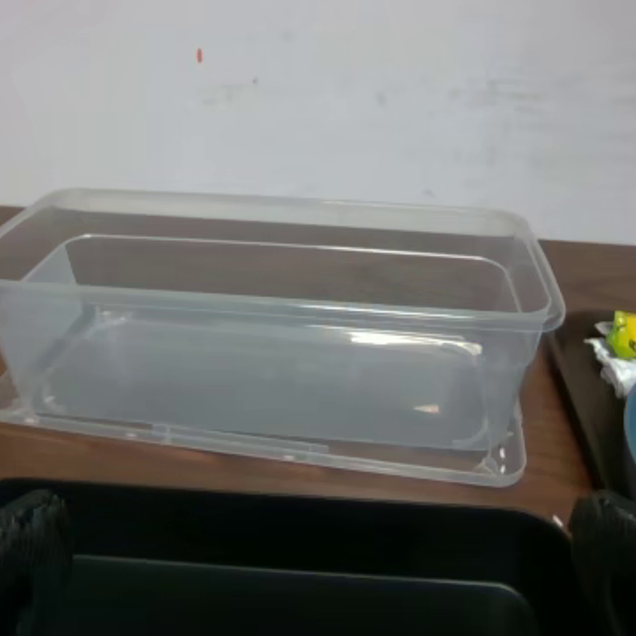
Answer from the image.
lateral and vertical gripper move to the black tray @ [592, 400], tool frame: 175 millimeters to the right / 136 millimeters down
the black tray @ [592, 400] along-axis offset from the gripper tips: 236 millimeters
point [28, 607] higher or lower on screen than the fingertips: lower
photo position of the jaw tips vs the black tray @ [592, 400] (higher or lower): lower
